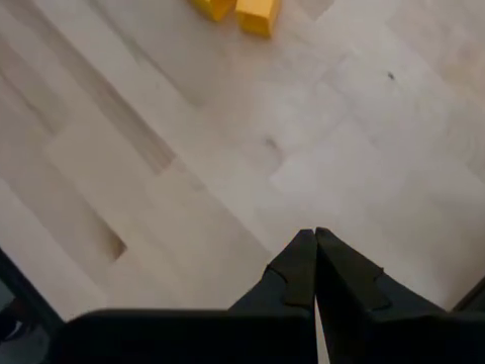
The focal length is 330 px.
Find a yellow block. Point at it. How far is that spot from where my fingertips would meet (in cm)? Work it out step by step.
Where the fingertips would meet: at (317, 240), depth ~ 10.9 cm
Yellow block: at (258, 14), depth ~ 28.9 cm
Ahead = object depth - fingertip depth = 28.9 - 10.9 = 18.0 cm
Right of the fingertips ~ -3.5 cm
Down from the fingertips ~ -16.9 cm
Straight-line distance = sqrt(ahead**2 + right**2 + down**2) = sqrt(18.0**2 + (-3.5)**2 + (-16.9)**2) = 24.9 cm
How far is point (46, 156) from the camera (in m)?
0.32
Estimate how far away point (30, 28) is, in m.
0.33
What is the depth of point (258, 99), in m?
0.31
